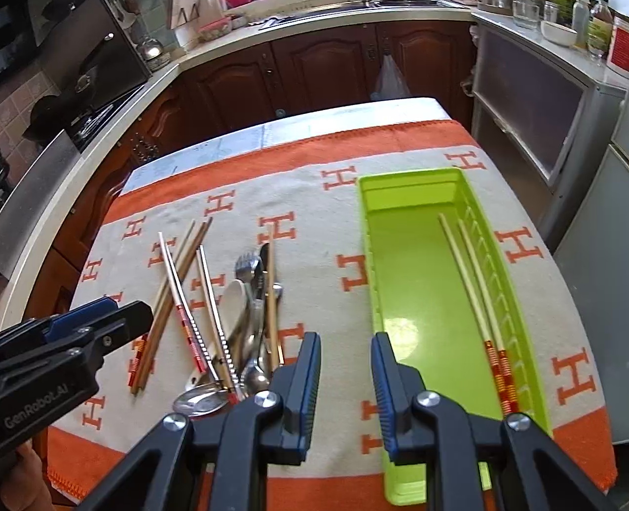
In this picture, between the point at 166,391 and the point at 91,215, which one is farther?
the point at 91,215

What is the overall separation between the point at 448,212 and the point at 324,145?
0.224 metres

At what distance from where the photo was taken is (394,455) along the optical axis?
6.2 cm

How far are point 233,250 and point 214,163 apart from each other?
0.717ft

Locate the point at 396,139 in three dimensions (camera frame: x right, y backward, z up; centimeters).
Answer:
(12.0, -41.9, 17.6)

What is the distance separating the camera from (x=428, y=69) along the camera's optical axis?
90.9 cm

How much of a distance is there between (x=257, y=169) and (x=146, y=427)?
1.247 feet

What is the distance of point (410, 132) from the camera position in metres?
0.423

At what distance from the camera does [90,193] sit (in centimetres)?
53.7

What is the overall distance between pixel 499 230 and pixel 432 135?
20.0 centimetres

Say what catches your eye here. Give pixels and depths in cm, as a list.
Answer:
- tray [413, 278]: 27.7 cm

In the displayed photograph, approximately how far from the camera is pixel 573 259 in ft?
1.812

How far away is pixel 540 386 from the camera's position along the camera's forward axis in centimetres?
15.0

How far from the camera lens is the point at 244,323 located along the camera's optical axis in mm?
281

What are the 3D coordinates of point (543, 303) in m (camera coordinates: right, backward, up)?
(0.218, -0.226, -0.045)

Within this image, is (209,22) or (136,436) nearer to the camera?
(136,436)

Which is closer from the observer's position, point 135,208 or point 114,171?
point 135,208

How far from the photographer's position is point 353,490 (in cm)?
17.9
